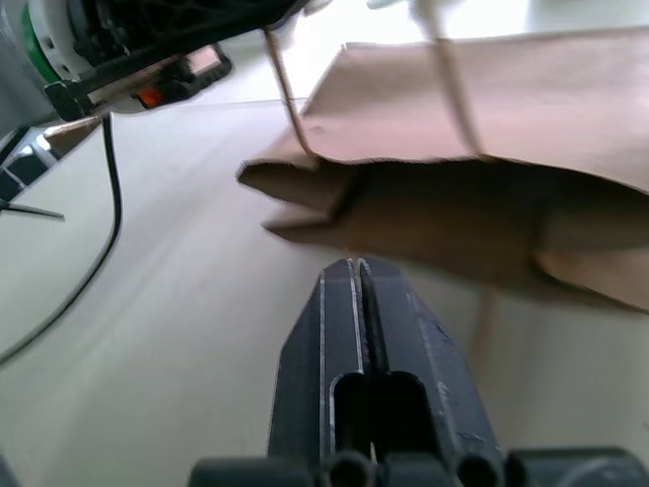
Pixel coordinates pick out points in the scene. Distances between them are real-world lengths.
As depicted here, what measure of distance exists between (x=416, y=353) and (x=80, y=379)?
255 millimetres

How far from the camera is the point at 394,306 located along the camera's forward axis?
7.3 cm

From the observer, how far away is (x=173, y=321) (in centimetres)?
24.9

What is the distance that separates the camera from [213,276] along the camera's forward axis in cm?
26.1

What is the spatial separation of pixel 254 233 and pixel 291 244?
3.6 cm

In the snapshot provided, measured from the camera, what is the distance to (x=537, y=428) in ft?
0.454

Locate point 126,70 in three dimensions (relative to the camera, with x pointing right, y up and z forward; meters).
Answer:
(-0.071, 0.064, 0.146)

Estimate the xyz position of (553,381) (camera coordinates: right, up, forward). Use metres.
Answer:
(0.085, -0.050, 0.145)

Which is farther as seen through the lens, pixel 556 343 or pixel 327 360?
pixel 556 343

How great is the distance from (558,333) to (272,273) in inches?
5.85

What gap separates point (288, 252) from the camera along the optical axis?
0.805 ft

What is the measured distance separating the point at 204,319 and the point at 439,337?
19.4 cm

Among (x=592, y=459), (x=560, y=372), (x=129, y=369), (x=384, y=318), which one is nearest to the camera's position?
(x=592, y=459)

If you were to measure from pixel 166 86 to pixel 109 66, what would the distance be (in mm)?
24

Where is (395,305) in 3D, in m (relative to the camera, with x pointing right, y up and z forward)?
(0.014, -0.011, 0.073)

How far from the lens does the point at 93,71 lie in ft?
0.463

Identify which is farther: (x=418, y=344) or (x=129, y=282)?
(x=129, y=282)

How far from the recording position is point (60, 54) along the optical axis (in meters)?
0.158

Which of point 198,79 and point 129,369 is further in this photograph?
point 129,369

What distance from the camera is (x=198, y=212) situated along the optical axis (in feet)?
1.055

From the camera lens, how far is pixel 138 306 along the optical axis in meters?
0.272

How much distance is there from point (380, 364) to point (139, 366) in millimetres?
213

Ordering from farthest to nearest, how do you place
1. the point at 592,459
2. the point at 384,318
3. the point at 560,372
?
the point at 560,372
the point at 384,318
the point at 592,459
